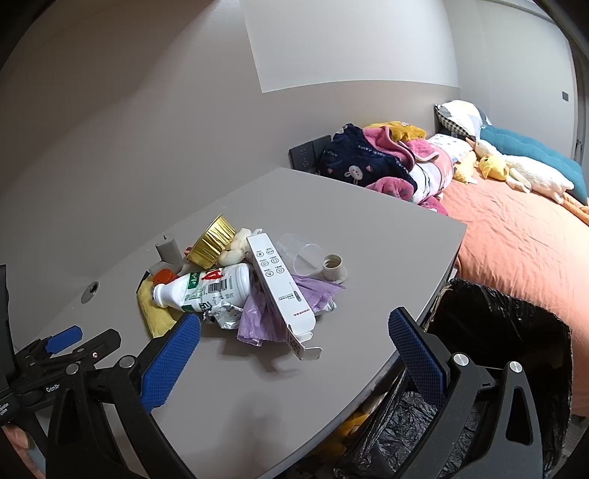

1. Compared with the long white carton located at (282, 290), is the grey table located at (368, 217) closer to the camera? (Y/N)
N
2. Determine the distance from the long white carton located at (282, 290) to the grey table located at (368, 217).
roughly 214 millimetres
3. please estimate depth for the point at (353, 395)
Roughly 161 millimetres.
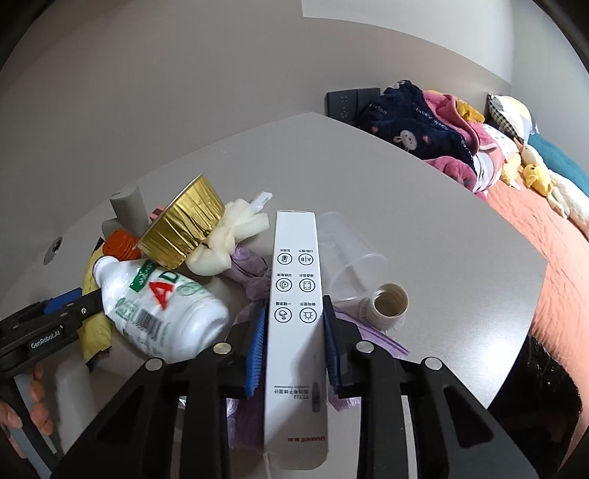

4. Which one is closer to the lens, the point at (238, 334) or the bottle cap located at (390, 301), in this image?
The point at (238, 334) is closer.
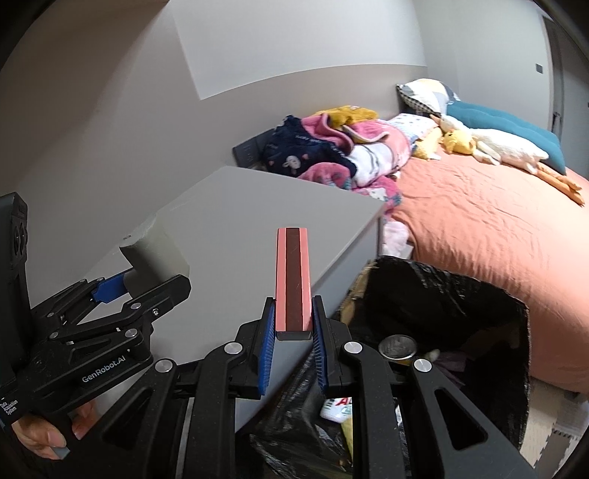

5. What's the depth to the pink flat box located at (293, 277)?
121 millimetres, roughly.
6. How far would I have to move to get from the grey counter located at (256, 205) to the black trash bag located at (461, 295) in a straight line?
About 402 millimetres.
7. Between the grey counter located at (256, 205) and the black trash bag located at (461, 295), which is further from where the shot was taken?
It's the grey counter.
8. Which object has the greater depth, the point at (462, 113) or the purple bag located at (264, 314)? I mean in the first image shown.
The point at (462, 113) is the more distant one.
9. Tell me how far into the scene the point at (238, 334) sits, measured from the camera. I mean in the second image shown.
Somewhere near 88 millimetres.
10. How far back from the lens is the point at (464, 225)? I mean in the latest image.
It's about 627 millimetres away.
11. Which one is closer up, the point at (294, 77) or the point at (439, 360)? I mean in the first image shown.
That would be the point at (439, 360).
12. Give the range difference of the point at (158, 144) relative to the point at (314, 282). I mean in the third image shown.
214 millimetres farther.
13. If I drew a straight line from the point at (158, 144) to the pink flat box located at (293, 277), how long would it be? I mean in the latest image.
My estimate is 562 millimetres.
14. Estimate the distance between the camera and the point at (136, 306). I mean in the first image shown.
Close to 293 millimetres.
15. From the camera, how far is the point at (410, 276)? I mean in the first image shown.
Approximately 250 millimetres.
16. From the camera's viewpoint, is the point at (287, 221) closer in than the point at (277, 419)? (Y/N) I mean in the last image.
N
